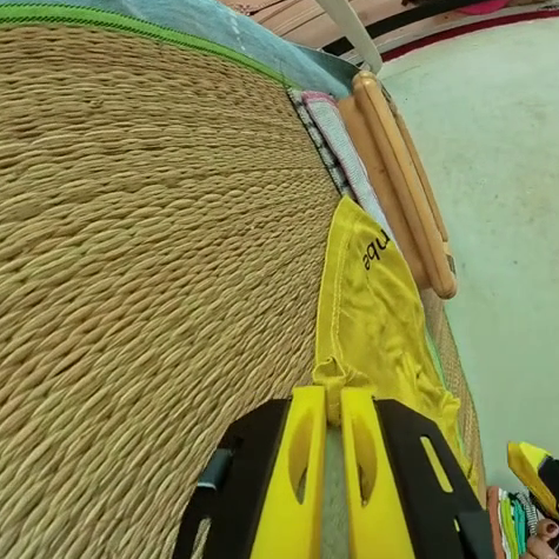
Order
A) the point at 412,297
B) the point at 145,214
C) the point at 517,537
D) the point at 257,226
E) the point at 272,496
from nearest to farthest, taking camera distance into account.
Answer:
the point at 272,496 → the point at 145,214 → the point at 257,226 → the point at 412,297 → the point at 517,537

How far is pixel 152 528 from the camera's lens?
9.2 cm

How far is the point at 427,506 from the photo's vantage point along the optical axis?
0.195 feet

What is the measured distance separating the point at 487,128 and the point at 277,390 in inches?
32.40

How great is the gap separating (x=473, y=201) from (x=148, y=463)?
0.885 metres

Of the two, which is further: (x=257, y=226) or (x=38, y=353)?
(x=257, y=226)

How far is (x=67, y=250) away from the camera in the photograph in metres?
0.115

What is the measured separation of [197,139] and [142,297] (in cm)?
11.4

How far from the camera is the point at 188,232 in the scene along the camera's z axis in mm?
171

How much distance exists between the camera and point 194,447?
12.4cm

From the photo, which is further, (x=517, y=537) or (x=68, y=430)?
(x=517, y=537)

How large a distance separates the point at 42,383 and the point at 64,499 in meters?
0.037

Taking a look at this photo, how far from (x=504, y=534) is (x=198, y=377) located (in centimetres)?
124.6

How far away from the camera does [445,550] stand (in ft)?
0.154

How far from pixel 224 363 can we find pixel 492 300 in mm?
889

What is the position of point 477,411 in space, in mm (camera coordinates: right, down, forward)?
(665, 404, 916)

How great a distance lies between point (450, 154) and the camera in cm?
75.1

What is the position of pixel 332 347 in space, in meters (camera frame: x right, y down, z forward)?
(0.040, 0.050, 0.244)

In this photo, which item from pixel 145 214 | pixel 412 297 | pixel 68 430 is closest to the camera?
pixel 68 430

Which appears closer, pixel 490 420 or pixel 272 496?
pixel 272 496

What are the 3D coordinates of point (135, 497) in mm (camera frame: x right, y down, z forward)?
(-55, 71, 95)

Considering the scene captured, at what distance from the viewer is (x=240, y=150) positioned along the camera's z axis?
0.793 ft

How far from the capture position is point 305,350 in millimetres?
224
